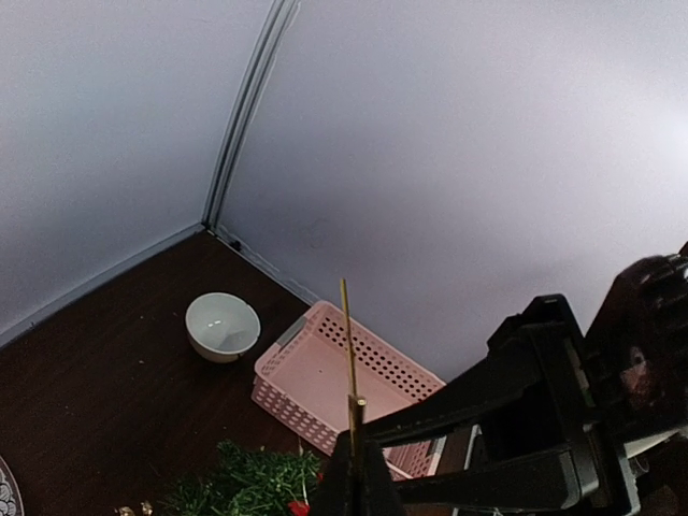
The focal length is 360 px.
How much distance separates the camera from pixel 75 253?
0.469m

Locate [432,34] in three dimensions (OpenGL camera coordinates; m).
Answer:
(0.127, 0.374, -0.487)

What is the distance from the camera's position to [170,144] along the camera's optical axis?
547 mm

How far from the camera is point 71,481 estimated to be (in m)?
0.293

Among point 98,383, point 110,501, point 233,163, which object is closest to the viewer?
point 110,501

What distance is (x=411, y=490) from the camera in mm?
101

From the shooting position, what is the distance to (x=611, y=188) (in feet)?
1.573

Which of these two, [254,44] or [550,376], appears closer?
[550,376]

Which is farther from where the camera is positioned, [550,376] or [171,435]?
[171,435]

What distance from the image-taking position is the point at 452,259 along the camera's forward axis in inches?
25.14

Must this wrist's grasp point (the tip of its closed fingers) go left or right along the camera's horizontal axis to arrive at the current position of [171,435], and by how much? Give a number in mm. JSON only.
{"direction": "left", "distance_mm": 245}

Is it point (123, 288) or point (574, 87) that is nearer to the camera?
point (574, 87)

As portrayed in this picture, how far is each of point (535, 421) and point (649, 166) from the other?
0.567 metres

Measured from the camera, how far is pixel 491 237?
0.595 metres

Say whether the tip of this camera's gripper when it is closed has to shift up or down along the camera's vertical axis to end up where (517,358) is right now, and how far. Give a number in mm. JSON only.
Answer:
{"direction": "up", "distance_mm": 19}

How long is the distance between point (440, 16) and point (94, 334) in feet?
2.412

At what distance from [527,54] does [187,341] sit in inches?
27.63

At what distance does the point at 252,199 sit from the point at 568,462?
0.741m

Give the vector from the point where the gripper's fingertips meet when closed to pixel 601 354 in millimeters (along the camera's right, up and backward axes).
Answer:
(72, 28, 6)

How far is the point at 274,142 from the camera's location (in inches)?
26.34

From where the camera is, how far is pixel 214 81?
54.4 cm

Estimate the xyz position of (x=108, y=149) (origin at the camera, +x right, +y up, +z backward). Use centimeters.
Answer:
(-35.9, 17.4, -42.7)

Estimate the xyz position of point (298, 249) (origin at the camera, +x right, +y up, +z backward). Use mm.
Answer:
(-116, 40, -754)

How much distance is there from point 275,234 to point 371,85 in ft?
1.205

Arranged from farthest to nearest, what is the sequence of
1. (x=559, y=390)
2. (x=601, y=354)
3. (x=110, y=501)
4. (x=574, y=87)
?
(x=574, y=87) → (x=110, y=501) → (x=559, y=390) → (x=601, y=354)

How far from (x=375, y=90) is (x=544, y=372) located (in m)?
0.560

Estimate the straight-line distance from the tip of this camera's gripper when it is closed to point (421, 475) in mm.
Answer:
451
